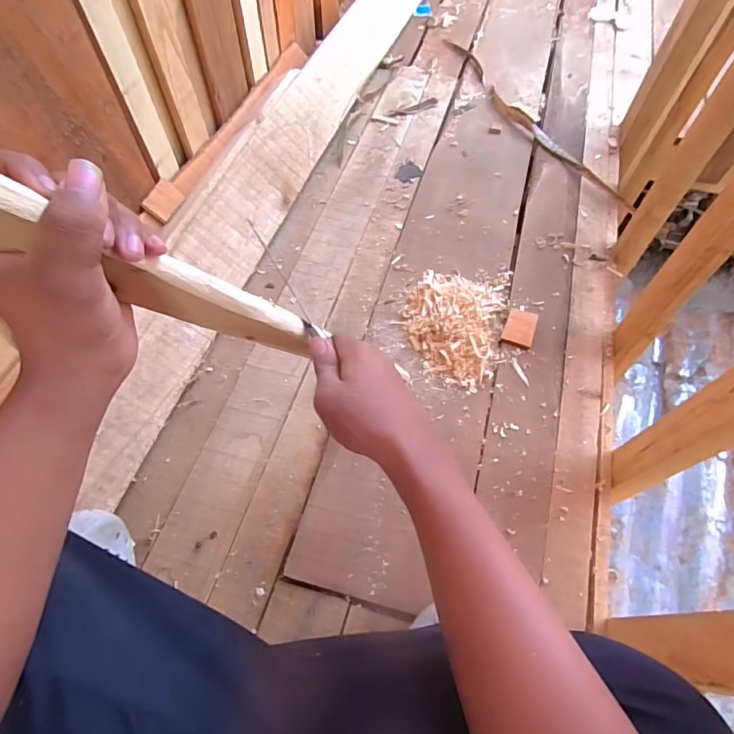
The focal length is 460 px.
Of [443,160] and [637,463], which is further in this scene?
[443,160]

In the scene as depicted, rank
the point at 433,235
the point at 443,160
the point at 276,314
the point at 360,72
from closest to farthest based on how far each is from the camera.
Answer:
the point at 276,314
the point at 433,235
the point at 443,160
the point at 360,72

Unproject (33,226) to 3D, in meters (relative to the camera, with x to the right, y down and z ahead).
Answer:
(-0.156, -0.066, 0.215)

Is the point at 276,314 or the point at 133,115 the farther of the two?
the point at 133,115

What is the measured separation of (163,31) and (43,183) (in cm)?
56.0

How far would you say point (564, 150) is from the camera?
912mm

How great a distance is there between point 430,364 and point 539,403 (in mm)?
159

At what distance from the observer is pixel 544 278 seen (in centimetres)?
74.5

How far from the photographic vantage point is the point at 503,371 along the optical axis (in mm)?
657

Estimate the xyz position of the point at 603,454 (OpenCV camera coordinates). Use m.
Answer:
(0.315, 0.116, 0.610)

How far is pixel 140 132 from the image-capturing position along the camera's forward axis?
0.63m

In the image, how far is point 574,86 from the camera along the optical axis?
3.435ft

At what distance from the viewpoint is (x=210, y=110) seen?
0.77 meters

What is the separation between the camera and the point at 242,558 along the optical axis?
53.3cm

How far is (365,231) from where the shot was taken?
31.63 inches

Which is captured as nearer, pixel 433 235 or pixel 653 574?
pixel 433 235

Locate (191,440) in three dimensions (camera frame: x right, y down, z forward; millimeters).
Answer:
(-230, 97, 600)

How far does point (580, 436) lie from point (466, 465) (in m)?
0.16

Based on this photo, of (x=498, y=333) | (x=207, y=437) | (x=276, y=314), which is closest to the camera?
(x=276, y=314)

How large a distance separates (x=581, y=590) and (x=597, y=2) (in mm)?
1539

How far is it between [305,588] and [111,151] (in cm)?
58.6

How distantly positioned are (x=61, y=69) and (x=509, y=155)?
750 mm

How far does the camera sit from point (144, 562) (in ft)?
1.72
